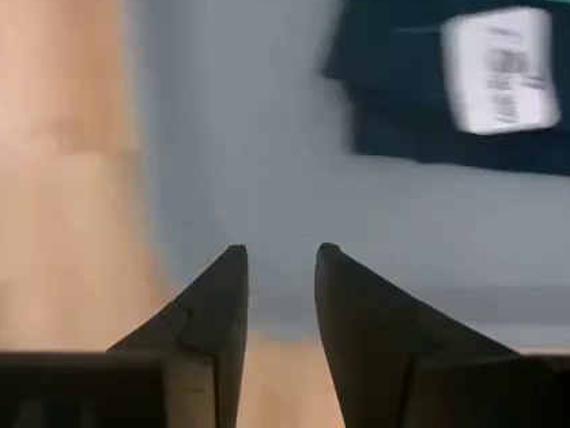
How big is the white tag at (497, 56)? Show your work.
Physical span: about 5.1 cm
Endpoints: (493, 13), (505, 131)
Apparent span = sqrt((505 - 493)^2 + (131 - 13)^2) = 119 px
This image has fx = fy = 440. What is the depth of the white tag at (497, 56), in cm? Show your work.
Depth = focal length * physical span / apparent span = 440 * 5.1 / 119 = 18.9 cm
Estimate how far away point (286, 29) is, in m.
0.218
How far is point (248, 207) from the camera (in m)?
0.233
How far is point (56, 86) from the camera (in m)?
0.255
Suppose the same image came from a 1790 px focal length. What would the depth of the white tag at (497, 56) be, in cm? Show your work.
Depth = focal length * physical span / apparent span = 1790 * 5.1 / 119 = 76.7 cm
